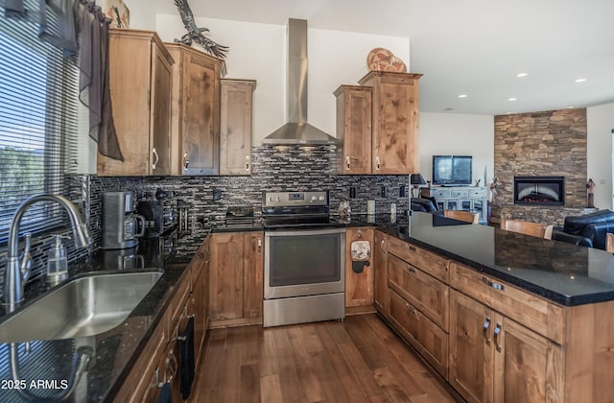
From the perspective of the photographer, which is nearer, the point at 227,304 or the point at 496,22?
the point at 227,304

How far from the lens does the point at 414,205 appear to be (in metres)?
6.27

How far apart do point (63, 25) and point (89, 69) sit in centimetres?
24

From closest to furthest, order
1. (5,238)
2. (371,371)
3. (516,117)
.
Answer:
1. (5,238)
2. (371,371)
3. (516,117)

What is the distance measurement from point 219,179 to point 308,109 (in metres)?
1.25

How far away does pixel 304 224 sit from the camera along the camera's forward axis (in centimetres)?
298

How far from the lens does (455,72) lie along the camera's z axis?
511 cm

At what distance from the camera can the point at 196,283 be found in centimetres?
201

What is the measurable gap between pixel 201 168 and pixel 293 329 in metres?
1.68

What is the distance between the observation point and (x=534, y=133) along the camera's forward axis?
8.13 meters

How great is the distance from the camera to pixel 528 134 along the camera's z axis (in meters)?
8.24

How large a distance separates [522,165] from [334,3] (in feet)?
25.0

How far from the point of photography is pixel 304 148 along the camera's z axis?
3545mm

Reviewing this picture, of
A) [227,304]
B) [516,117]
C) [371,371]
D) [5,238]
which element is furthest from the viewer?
[516,117]

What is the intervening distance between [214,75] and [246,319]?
2.24 m

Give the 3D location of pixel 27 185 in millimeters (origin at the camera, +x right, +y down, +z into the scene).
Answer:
(-1236, -70, 1404)

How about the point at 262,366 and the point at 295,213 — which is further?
the point at 295,213

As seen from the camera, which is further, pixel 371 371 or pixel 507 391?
pixel 371 371

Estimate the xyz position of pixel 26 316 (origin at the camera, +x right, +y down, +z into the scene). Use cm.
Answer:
(-97, 40, 109)

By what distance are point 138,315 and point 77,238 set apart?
0.32m

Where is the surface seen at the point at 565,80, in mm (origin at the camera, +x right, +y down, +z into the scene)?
(4444, -2086, 5461)

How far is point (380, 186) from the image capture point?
3.77m

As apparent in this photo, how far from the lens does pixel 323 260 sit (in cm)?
296
